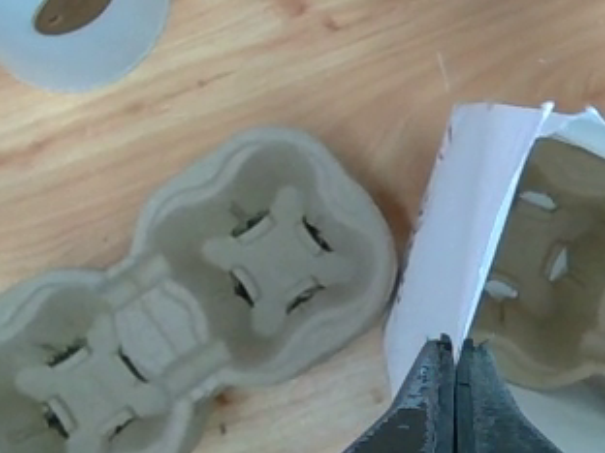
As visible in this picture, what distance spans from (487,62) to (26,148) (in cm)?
25.2

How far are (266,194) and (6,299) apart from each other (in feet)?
0.402

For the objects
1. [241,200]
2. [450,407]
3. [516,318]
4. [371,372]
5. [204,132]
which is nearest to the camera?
[450,407]

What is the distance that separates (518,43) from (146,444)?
10.90 inches

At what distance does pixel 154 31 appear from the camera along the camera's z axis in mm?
473

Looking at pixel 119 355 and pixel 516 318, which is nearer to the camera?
pixel 516 318

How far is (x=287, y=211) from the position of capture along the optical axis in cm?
42.3

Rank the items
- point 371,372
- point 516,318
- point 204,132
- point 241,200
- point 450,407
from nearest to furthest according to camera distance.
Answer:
point 450,407 < point 516,318 < point 241,200 < point 371,372 < point 204,132

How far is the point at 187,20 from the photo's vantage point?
480 mm

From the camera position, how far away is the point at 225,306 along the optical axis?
1.320ft

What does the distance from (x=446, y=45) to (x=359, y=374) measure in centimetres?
18.4

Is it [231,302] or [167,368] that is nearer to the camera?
[167,368]

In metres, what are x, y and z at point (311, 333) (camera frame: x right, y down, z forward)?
(0.005, 0.048, 0.377)

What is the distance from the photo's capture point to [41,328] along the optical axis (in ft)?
1.335

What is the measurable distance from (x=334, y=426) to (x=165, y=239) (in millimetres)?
132

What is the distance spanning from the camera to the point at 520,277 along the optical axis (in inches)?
14.46

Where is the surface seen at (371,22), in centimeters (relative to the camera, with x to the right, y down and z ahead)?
(3.9, -11.1, 46.3)

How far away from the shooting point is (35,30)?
1.319 ft

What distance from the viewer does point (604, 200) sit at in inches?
13.93

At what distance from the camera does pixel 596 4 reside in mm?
444

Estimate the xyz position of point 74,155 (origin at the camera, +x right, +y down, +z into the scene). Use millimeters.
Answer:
(-118, -37, 480)

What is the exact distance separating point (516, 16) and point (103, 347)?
27.4 centimetres

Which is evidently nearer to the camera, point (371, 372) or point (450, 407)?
point (450, 407)
